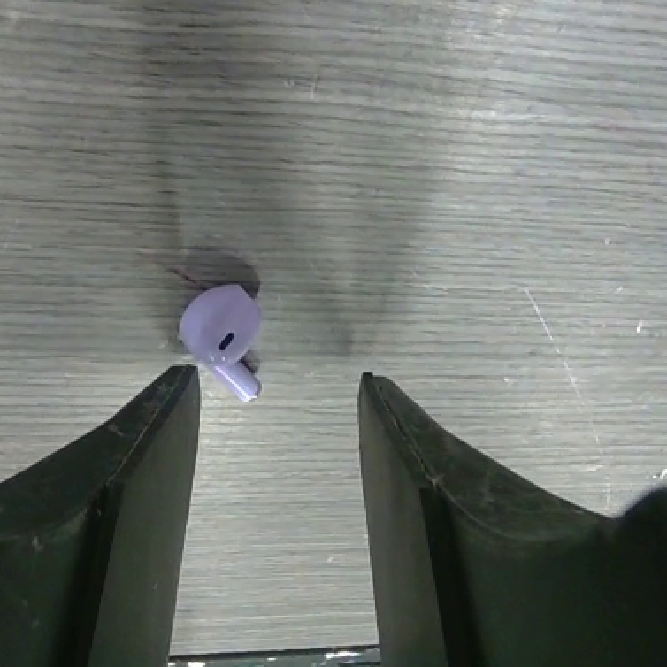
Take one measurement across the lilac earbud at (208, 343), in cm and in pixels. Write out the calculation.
True size ≈ 1.4 cm
Endpoints: (185, 344), (252, 342)
Size in the image = √((252 - 185)² + (344 - 342)²) = 67 px
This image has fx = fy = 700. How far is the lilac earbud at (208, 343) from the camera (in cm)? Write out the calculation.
Depth = focal length · true size / size in the image = 700 · 1.4 / 67 = 14.6 cm
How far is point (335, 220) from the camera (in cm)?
13.3
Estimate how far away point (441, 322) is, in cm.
15.5
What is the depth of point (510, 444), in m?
0.190
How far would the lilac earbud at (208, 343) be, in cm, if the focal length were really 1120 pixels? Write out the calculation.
Depth = focal length · true size / size in the image = 1120 · 1.4 / 67 = 23.4 cm
